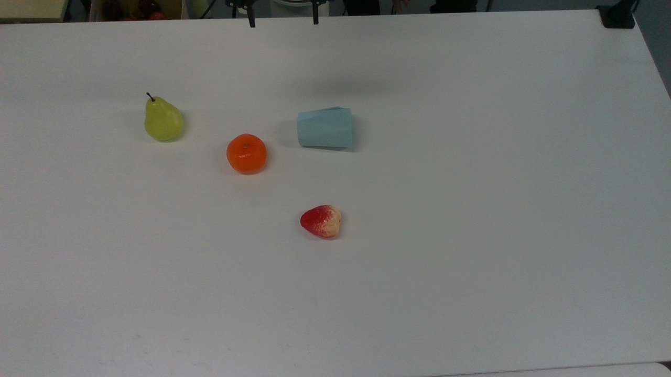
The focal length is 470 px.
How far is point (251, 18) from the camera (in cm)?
67.7
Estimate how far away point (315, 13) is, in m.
0.67
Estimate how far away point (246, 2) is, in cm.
64.4
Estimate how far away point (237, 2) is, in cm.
64.9
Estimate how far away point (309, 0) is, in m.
0.65
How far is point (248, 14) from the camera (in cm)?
66.7
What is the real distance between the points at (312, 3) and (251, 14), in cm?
9.0
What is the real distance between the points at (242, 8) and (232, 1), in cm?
1.7
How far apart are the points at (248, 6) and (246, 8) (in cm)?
0.5
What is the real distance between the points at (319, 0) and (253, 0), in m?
0.09
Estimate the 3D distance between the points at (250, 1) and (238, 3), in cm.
2.0
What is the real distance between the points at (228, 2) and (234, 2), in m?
0.008
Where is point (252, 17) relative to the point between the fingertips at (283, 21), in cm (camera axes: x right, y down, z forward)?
-4.3, 0.0, -1.6
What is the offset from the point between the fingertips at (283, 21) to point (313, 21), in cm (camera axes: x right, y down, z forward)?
4.6, 0.4, -1.0
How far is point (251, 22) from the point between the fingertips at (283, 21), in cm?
4.8
